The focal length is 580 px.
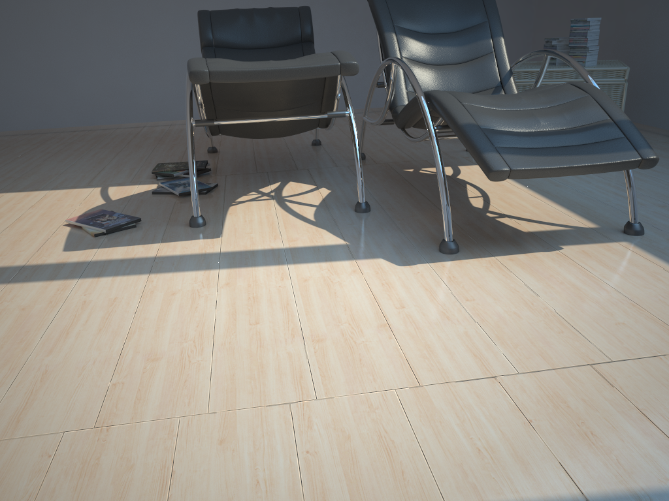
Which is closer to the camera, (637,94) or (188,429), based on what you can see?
(188,429)

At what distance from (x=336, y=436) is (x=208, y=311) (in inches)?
28.6

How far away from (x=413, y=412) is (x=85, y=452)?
0.71 m

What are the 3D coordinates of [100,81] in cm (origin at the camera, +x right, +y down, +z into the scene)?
(-216, -156, 534)

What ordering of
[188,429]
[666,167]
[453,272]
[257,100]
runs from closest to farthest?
[188,429]
[453,272]
[257,100]
[666,167]

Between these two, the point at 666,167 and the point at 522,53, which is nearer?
the point at 666,167

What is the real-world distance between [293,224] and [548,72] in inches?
84.8

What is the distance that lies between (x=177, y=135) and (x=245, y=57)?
1593 millimetres

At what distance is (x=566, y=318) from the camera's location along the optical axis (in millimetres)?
1666

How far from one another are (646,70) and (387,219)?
2872 mm

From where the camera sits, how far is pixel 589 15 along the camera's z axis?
484cm

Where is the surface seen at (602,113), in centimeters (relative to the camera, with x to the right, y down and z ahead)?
(102, -52, 221)

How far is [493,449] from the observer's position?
1.17 meters

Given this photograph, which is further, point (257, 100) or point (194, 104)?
point (194, 104)

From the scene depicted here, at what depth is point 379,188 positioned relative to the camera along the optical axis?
10.1ft

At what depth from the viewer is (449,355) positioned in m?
1.51

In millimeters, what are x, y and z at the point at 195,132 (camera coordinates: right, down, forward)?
(-1227, -1048, 5119)

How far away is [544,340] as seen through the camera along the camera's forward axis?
1556 mm

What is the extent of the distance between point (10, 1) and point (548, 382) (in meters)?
5.51

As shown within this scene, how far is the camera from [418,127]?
292cm

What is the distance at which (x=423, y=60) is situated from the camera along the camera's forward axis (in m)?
3.10

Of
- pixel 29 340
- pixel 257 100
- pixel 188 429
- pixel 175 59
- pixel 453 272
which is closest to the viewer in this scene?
pixel 188 429

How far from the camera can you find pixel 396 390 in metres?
1.37
